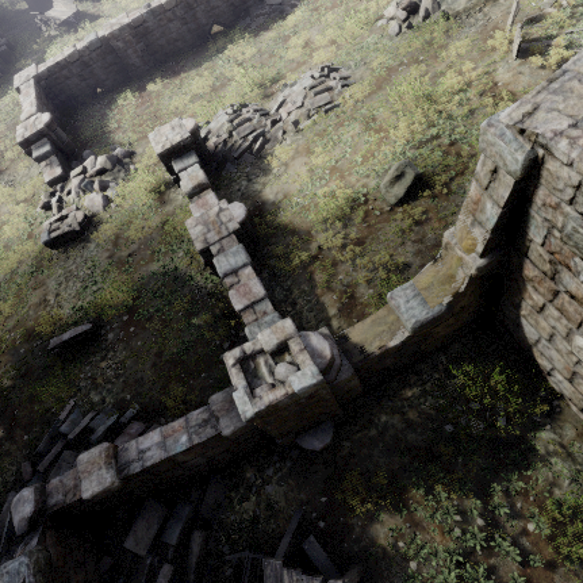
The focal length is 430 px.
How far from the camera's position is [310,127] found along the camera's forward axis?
14.6 m

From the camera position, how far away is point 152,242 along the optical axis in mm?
13719

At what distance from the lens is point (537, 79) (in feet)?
37.5

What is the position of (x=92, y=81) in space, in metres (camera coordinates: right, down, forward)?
(-9.95, -10.47, 20.33)

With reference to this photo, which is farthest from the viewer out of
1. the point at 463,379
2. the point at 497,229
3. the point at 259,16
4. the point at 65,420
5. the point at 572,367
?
the point at 259,16

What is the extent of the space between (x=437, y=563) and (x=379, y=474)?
1500 millimetres

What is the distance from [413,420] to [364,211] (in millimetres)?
5531

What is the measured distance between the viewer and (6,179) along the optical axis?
18.4 metres

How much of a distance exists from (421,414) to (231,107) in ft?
42.7

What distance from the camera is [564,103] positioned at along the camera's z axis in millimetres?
4851

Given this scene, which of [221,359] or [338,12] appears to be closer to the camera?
[221,359]

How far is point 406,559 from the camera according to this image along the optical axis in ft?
24.2

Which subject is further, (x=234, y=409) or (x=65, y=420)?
(x=65, y=420)

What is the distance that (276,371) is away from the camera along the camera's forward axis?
7.01m

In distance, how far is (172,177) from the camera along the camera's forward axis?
1445 cm

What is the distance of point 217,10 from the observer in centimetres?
2046

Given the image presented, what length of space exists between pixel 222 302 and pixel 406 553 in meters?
6.97

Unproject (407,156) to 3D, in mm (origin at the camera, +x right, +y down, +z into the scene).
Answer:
(3136, -3749, 12063)

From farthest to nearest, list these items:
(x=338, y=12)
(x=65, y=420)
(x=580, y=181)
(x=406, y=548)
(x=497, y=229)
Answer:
(x=338, y=12) → (x=65, y=420) → (x=406, y=548) → (x=497, y=229) → (x=580, y=181)

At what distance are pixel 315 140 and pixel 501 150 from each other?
31.1 feet

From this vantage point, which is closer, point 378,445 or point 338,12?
point 378,445

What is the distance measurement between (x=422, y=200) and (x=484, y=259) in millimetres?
4757

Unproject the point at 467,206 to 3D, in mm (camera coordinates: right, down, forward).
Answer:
(2419, -1208, 6230)
